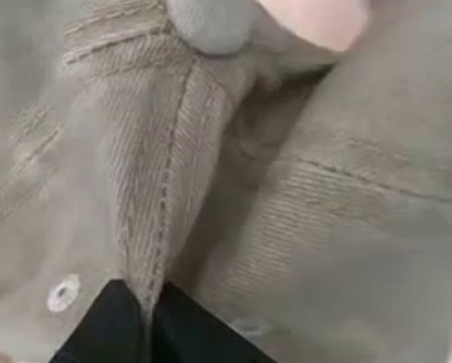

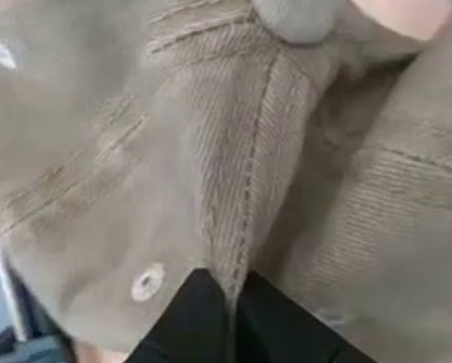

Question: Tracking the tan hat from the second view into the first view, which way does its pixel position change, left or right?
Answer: left

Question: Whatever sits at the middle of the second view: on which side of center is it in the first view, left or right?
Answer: left

